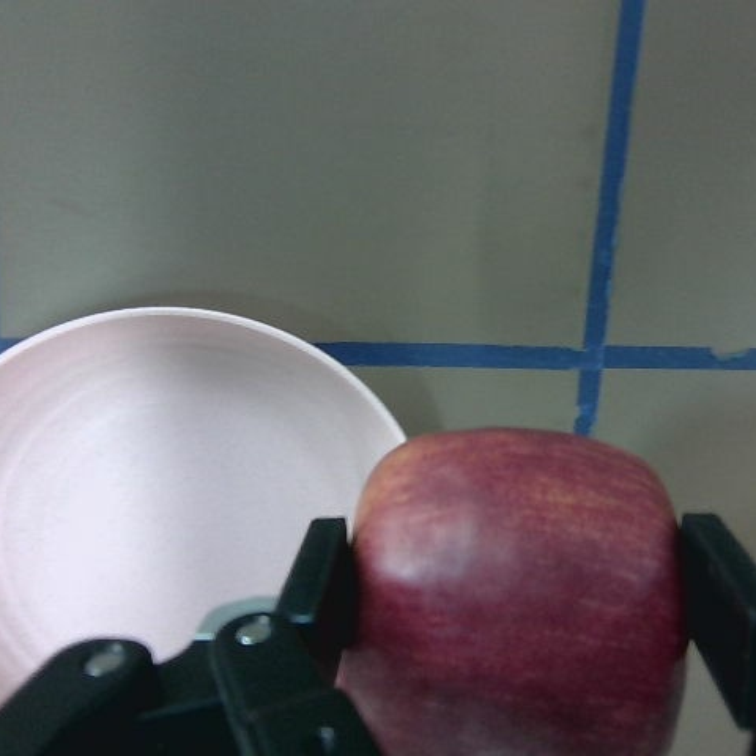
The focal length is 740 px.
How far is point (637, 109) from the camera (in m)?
0.296
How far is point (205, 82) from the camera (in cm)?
27.2
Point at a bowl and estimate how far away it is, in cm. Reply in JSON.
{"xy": [144, 457], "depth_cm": 29.3}
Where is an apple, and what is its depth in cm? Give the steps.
Pixel: (522, 629)
Edge pixels: (359, 592), (679, 592)
Apparent span = 679 - 359 = 320 px
Real span ≈ 6.3 cm
Distance from the camera = focal length · real span / apparent span = 740 · 6.3 / 320 = 14.6 cm
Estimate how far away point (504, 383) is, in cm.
31.3
